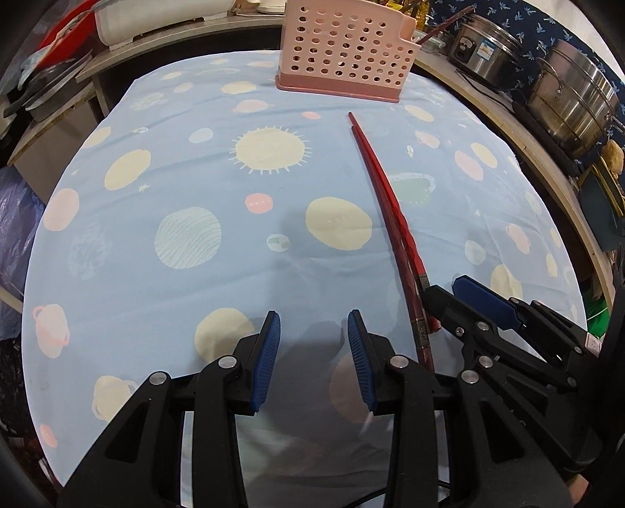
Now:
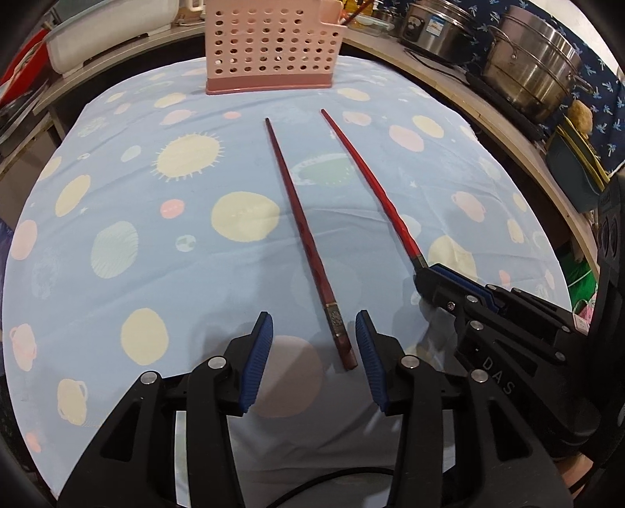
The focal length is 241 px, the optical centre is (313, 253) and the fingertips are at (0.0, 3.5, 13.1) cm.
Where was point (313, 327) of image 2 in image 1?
[399, 338]
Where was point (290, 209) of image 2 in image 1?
[385, 222]
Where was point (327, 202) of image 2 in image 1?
[413, 221]
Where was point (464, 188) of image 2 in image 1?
[514, 220]
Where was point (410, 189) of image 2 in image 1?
[476, 217]
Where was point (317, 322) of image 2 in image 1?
[405, 334]
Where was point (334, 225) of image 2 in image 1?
[419, 244]
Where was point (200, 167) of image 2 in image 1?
[286, 164]
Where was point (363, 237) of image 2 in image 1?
[442, 258]
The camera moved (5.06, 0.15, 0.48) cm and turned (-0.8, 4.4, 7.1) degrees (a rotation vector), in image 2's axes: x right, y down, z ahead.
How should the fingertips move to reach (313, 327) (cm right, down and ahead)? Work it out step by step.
Match in image 1: (399, 338)
Lens distortion: too large to triangulate
Depth ≈ 13.4 cm
Right of the camera = (x - centre x) · depth / focal length = (313 - 313) · 13.4 / 241 = 0.0 cm
Down from the camera = (y - centre y) · depth / focal length = (327 - 253) · 13.4 / 241 = 4.1 cm
From the fingertips = (right, down, depth) - fingertips = (0.0, 4.1, 13.4) - (0.0, 3.5, 13.1) = (0.0, 0.6, 0.3) cm
Would closing now pinch that exact spot? yes
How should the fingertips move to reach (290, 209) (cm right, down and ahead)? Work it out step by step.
Match in image 1: (385, 222)
Lens distortion: small
Without the rotation = (385, 222) rotated by (0.8, -4.4, -7.1) degrees = (361, 212)
Shift in x = 361 - 290 = 71 px
Pixels from centre = 361 - 313 = 48 px
Depth = (focal length · move right - pixels from centre · move ahead) / shift = (241 · 5.06 - 48 · 0.48) / 71 = (1219.46 - 23.04) / 71 = 1196.42 / 71 = 16.9 cm
Right of the camera = (x - centre x) · depth / focal length = (290 - 313) · 16.9 / 241 = -1.6 cm
Down from the camera = (y - centre y) · depth / focal length = (209 - 253) · 16.9 / 241 = -3.1 cm
From the fingertips = (right, down, depth) - fingertips = (-1.6, -3.1, 16.9) - (0.0, 3.5, 13.1) = (-1.6, -6.6, 3.8) cm
Would closing now pinch that exact spot? no
